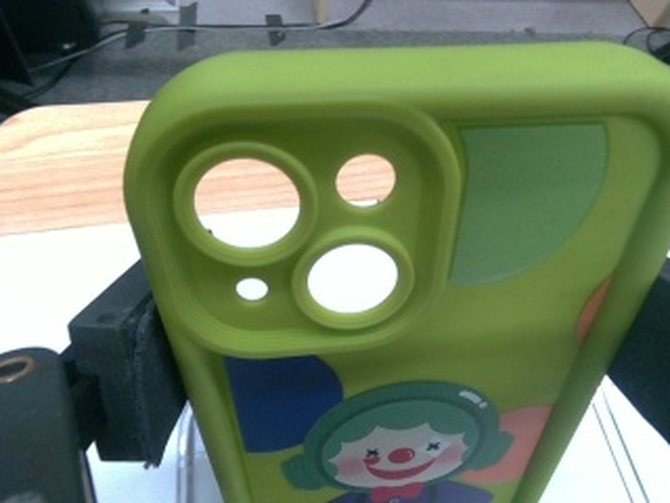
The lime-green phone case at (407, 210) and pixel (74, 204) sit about 0.228 m from each other.
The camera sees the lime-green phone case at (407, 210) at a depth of 0.062 m.
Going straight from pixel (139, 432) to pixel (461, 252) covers 0.058 m.
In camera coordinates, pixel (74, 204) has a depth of 0.237 m.
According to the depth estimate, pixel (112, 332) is 0.067 m from the camera.
